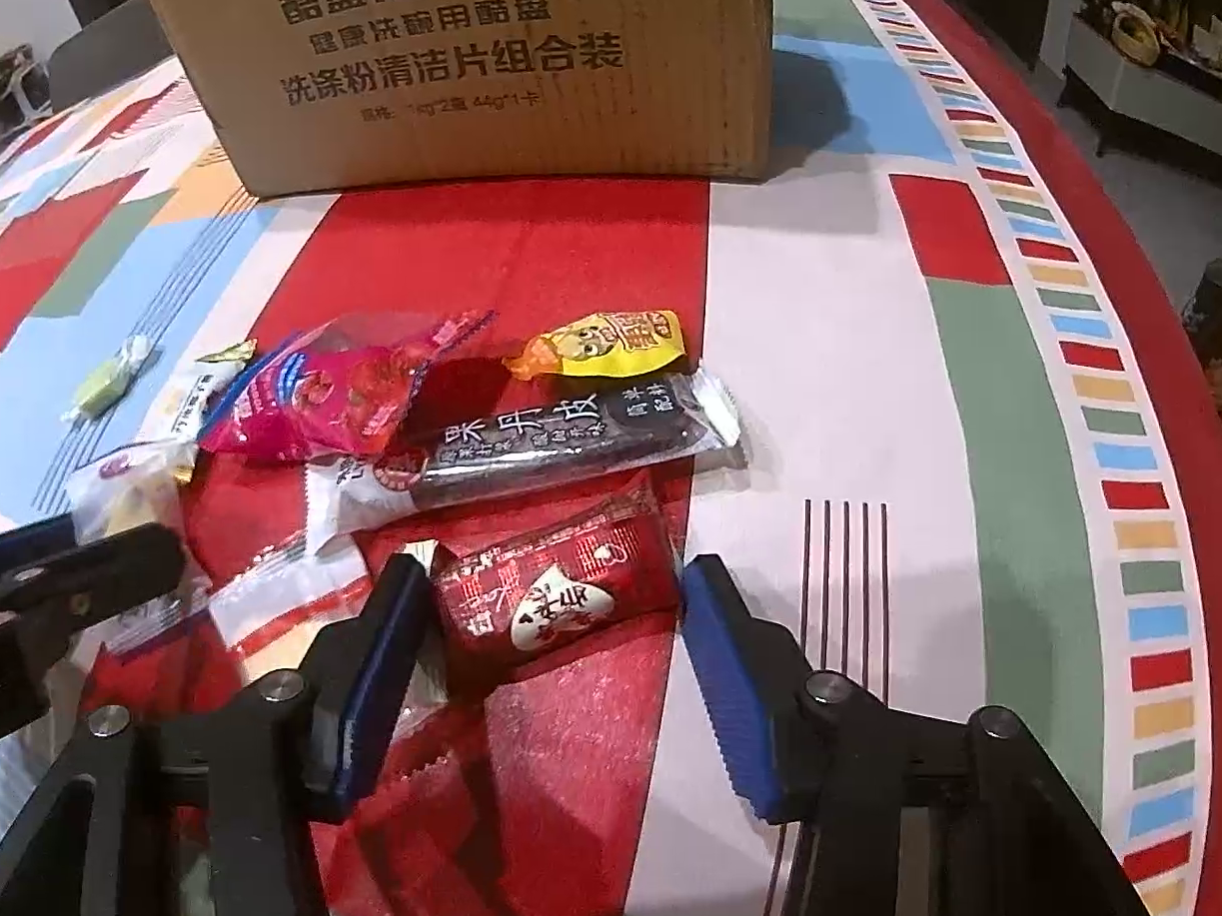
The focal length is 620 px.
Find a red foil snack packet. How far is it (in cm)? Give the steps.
Pixel: (520, 599)
Edge pixels: (445, 632), (669, 538)
Size in the image = √((669 - 445)² + (632 - 538)²) = 243 px
True size ≈ 4.8 cm
Depth = focal length × true size / size in the image = 620 × 4.8 / 243 = 12.2 cm
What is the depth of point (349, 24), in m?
0.179
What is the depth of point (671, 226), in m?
0.199
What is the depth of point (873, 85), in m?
0.246
